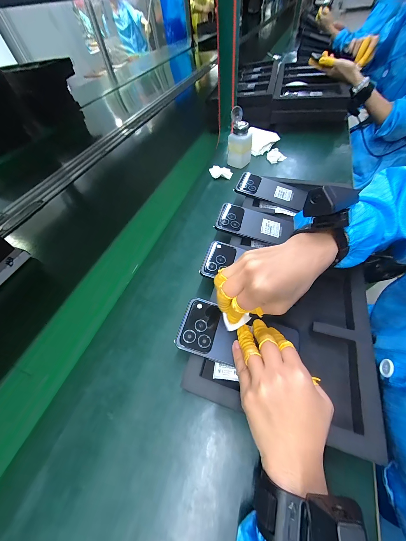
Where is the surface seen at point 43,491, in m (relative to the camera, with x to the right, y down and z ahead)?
(-0.184, 0.255, 0.237)

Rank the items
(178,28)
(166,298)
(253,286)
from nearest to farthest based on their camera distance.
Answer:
1. (253,286)
2. (166,298)
3. (178,28)

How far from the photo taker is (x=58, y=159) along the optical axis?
94.1cm

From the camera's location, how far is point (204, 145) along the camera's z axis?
660 mm

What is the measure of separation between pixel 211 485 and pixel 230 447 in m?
0.039

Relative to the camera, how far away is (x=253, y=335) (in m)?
0.271

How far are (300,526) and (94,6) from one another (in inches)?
106.34

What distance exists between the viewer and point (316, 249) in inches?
9.12

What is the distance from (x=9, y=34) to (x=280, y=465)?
8.648ft

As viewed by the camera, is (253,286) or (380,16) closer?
(253,286)

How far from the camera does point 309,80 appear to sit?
0.710m

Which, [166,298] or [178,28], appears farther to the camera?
[178,28]

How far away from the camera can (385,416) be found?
22.4cm

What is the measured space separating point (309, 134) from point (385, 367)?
687mm

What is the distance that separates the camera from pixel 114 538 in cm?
20.8

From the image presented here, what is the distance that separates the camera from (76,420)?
273 millimetres

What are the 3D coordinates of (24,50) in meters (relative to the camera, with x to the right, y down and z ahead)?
(-1.311, -1.617, 1.511)

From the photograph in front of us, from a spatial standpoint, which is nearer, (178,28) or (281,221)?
(281,221)

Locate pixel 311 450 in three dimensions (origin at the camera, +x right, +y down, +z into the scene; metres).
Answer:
(0.095, 0.158, 0.180)

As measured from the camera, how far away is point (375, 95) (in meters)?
0.652

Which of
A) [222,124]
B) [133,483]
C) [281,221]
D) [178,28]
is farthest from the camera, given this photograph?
[178,28]

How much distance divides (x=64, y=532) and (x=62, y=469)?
0.174 feet

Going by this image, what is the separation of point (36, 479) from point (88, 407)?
82mm
